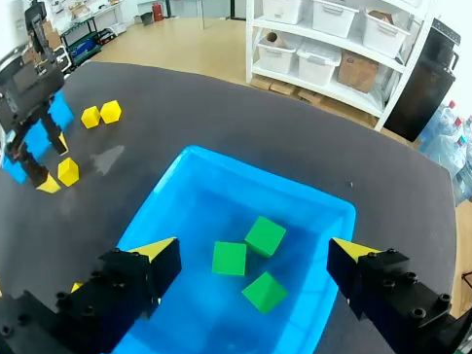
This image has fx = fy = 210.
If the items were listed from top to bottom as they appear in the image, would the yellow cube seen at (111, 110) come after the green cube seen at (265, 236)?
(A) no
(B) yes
(A)
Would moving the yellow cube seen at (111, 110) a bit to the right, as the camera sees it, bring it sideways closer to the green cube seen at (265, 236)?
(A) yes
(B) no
(A)
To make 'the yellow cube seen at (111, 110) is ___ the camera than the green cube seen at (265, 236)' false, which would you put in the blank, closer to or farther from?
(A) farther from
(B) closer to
(B)
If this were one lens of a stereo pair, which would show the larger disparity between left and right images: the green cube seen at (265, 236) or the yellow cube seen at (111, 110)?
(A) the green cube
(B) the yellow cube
(A)
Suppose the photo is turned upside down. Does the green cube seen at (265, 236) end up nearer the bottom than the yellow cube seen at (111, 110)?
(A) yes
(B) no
(B)
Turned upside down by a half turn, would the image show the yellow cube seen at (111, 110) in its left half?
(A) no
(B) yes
(A)
